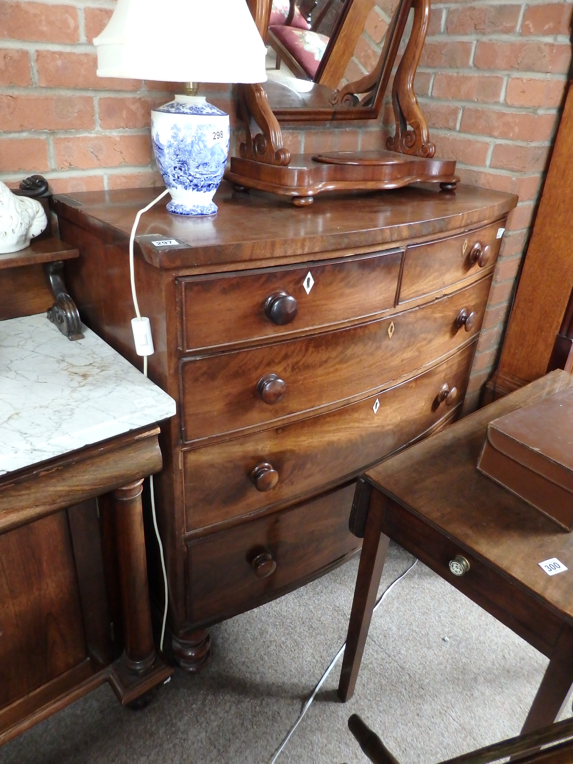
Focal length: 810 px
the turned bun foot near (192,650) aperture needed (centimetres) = 11
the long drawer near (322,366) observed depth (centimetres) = 186
